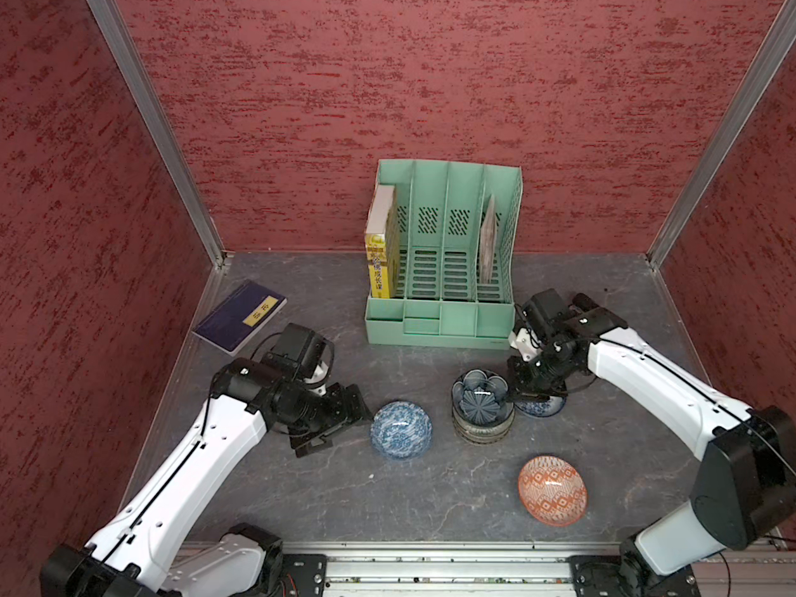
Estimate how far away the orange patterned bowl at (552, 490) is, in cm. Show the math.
Opposite edges: (530, 512), (575, 468)
Physical size: about 11.2 cm
Size in the image = sqrt((575 - 530)^2 + (512 - 468)^2) = 63 px
Focal length: about 460 px
Distance from the camera = focal length * physical size / size in the image = 460 * 11.2 / 63 = 81.8 cm
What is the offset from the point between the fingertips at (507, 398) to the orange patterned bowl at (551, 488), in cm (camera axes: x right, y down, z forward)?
7.9, 16.4, -0.1
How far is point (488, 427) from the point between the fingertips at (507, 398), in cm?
6.6
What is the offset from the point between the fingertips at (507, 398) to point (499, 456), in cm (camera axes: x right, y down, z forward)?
-0.7, 12.3, 5.0
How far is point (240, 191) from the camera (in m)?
1.117
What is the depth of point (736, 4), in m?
0.807
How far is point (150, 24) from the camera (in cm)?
83.0
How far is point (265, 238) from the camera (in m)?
1.237
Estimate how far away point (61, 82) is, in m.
0.723
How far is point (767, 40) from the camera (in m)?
0.842
